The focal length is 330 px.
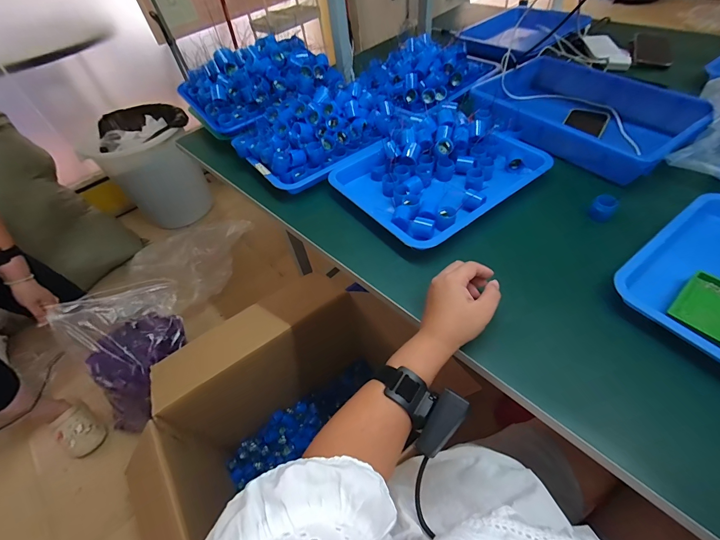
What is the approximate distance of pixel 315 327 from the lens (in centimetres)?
117.1

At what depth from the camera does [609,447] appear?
32.0 cm

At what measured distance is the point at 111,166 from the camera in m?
1.63

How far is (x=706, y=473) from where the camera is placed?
306 millimetres

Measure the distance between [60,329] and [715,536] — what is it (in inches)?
50.93

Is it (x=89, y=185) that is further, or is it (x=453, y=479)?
(x=89, y=185)

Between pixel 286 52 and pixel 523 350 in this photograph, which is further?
pixel 286 52

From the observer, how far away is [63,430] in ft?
3.62

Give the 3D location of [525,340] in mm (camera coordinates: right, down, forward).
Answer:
(218, 94, 429)

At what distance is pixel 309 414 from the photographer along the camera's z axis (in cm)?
104.4

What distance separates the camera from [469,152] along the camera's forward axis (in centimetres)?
63.1

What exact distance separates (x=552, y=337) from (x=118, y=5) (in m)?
2.50

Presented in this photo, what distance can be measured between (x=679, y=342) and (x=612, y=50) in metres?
0.86

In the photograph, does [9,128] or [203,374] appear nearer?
[203,374]

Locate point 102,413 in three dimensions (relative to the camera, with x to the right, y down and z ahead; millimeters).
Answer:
(-989, 552, 1282)

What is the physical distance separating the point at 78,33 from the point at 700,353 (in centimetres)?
260.0

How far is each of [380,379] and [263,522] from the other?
0.18 metres

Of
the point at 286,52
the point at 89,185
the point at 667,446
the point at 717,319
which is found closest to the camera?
the point at 667,446

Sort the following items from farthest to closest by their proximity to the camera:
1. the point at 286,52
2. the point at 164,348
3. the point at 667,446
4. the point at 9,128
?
the point at 9,128 > the point at 164,348 > the point at 286,52 > the point at 667,446

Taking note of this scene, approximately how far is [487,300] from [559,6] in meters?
1.70

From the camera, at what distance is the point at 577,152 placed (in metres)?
0.58

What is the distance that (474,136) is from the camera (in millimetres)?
634

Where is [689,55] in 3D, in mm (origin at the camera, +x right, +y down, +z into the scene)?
(765, -498, 759)
